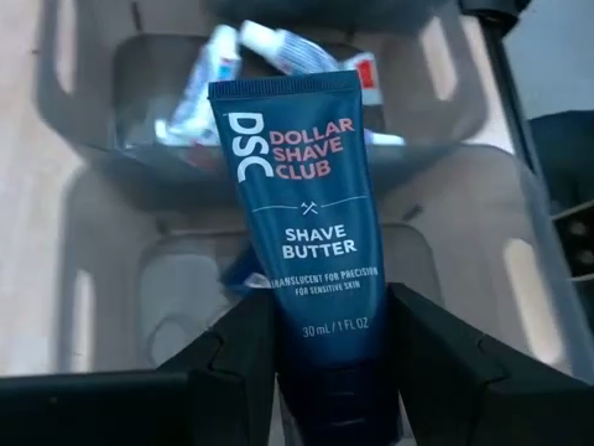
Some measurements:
camera-to-point (133,131) distance: 9.3 in.
camera-to-point (286,343) distance: 3.5 in.
camera-to-point (171,110) distance: 9.6 in.
camera-to-point (17,58) distance: 9.4 in.
camera-to-point (107,368) distance: 7.6 in.
camera-to-point (389,247) distance: 9.6 in.
